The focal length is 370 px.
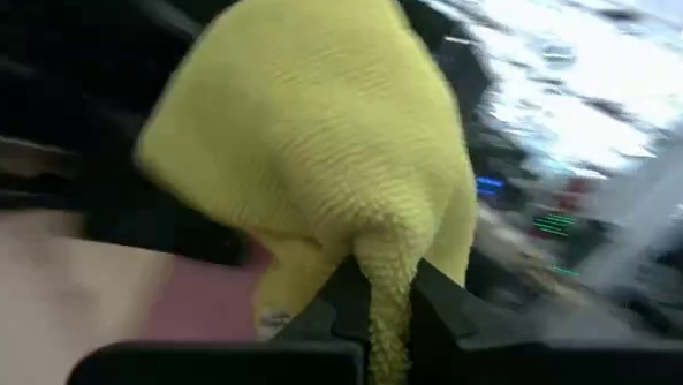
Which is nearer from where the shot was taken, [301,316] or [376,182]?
[301,316]

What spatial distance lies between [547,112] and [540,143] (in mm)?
256

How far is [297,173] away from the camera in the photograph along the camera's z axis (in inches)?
3.59

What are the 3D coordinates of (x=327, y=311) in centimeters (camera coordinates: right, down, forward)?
(-0.2, 2.1, 6.6)

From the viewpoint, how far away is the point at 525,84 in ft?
10.202

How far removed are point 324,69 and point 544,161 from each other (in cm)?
337.5

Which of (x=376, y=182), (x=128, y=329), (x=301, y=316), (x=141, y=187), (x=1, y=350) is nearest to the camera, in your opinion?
(x=301, y=316)

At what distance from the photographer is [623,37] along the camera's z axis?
281.8 cm

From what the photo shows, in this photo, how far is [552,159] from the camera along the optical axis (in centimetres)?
300.7

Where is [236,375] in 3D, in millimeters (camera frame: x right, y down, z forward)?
(-10, 17, 35)

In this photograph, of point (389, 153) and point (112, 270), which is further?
point (112, 270)

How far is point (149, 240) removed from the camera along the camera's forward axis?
0.552 feet

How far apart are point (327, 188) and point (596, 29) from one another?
144.25 inches

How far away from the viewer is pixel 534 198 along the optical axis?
2.889 meters

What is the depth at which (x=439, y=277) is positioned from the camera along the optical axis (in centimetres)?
8.2

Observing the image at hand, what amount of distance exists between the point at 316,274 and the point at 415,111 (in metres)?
0.049

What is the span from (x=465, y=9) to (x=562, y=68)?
0.963 m

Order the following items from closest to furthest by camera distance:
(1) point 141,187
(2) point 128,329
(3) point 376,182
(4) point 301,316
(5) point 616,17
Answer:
(4) point 301,316 → (3) point 376,182 → (1) point 141,187 → (2) point 128,329 → (5) point 616,17

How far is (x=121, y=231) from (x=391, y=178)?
5.41 inches

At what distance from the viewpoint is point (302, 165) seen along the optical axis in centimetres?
9.0

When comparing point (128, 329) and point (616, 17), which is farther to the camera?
point (616, 17)

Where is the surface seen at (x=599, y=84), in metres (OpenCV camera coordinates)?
(2.008, -0.839, 2.893)

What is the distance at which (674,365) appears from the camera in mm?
35
